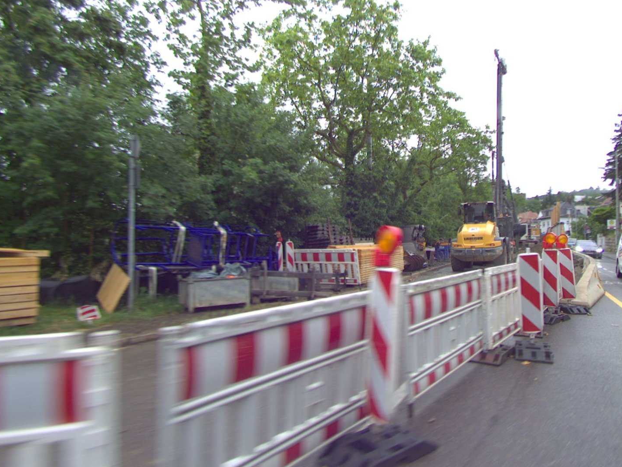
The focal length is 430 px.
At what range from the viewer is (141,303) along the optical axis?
26.9 feet

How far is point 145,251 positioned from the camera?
404 inches

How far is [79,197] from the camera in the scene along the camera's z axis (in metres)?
8.97

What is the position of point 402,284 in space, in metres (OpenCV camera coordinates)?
(2.98, 1.58, 13.97)

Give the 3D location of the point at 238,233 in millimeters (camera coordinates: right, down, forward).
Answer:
(-1665, -4, 10062)

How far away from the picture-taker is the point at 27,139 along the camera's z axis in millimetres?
8084

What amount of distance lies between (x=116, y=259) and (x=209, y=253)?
1.81 meters

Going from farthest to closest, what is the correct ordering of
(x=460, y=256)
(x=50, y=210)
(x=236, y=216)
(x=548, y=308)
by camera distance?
(x=460, y=256)
(x=236, y=216)
(x=50, y=210)
(x=548, y=308)

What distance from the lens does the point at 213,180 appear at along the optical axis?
11.5m

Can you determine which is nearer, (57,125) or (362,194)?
(57,125)

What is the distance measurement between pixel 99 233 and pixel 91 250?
0.43 meters

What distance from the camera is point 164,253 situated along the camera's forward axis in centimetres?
955

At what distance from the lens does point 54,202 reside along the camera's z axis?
9.27 metres

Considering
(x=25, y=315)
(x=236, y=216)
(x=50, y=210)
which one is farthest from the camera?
(x=236, y=216)

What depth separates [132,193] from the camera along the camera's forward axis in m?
9.12

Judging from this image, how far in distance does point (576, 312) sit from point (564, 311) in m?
0.23

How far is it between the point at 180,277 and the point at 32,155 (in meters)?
3.26

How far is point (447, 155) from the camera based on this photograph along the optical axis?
2965 cm

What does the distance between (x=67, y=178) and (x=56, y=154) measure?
0.48 metres

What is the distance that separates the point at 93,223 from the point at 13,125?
2223mm

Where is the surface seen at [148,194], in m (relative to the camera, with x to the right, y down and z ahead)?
(-3.17, -0.73, 8.65)

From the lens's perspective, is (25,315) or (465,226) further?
(465,226)

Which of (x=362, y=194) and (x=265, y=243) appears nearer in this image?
(x=265, y=243)
